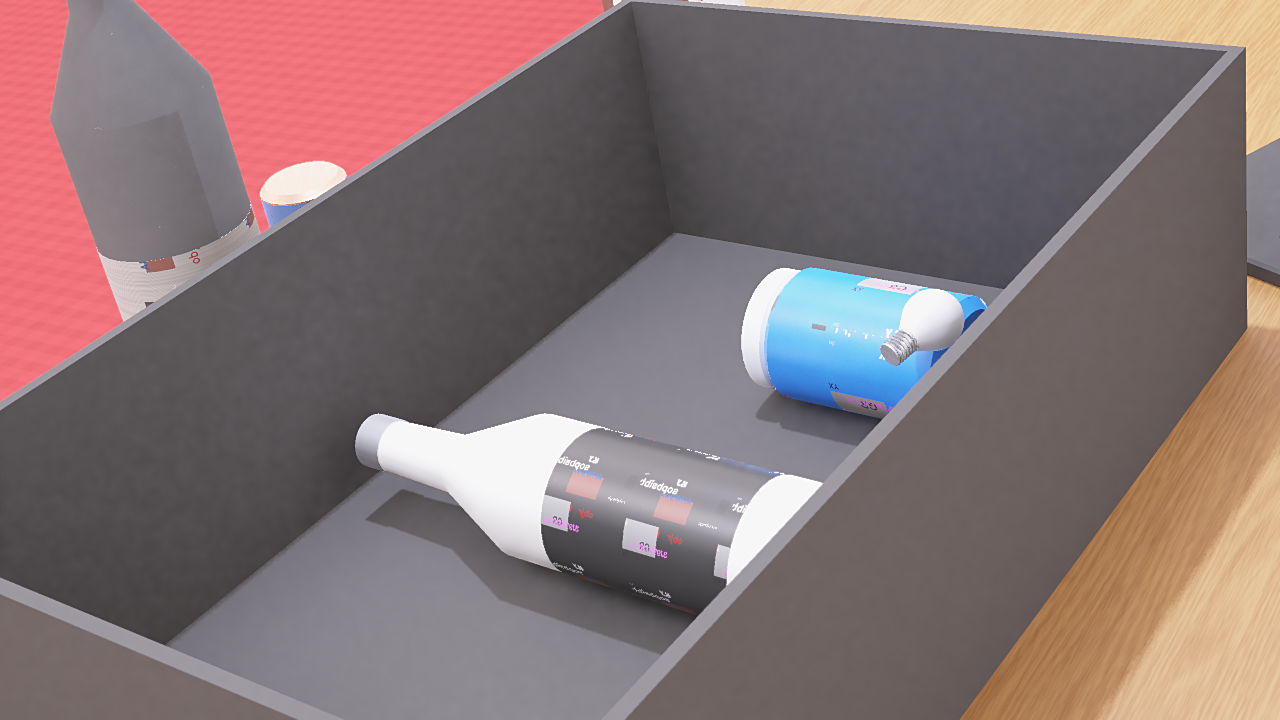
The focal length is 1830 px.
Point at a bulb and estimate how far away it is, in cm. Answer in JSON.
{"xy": [925, 326], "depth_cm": 91.7}
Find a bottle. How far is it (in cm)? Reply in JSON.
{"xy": [599, 500], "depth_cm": 87.4}
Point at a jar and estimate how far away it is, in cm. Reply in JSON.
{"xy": [835, 338], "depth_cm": 97.6}
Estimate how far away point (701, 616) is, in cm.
62.5
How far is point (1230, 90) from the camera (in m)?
0.94
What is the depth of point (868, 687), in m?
0.72
